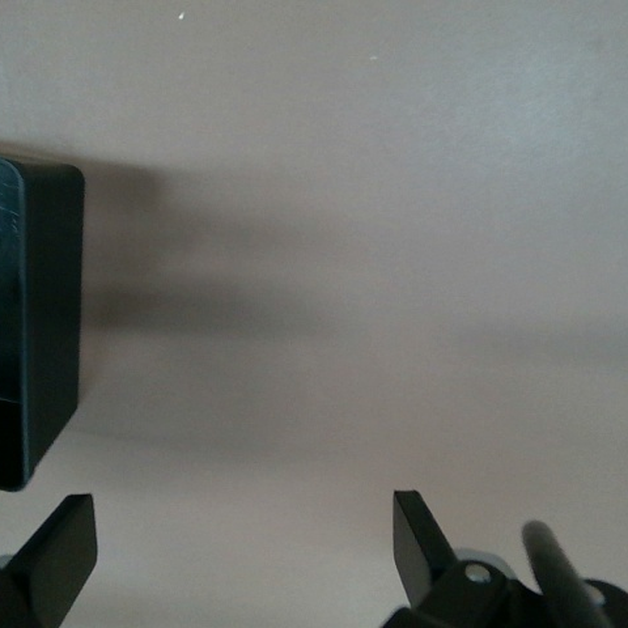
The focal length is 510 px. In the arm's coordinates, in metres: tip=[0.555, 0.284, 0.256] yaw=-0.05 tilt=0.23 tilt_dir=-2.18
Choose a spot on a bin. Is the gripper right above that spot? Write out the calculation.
Bin: pixel (39, 327)
Going straight down, the gripper lands at: (302, 289)
Error right in the image ≈ -0.176 m
Error up in the image ≈ -0.008 m
Image right, in the arm's axes = (cos(yaw), sin(yaw)) = (cos(-0.05), sin(-0.05)) = (0.999, -0.050)
Image up, in the arm's axes = (-sin(yaw), cos(yaw)) = (0.050, 0.999)
Move = error right × image right + error up × image up = -0.176 × (0.999, -0.050) + (-0.008) × (0.050, 0.999) = (-0.176, 0.001) m
New position = tip + move = (0.555, 0.284) + (-0.176, 0.001) = (0.379, 0.285) m
Distance to move = √((-0.176)² + 0.001²) = 0.176 m
Lined up (within 0.02 m)? 0.176 ≥ 0.02, so no
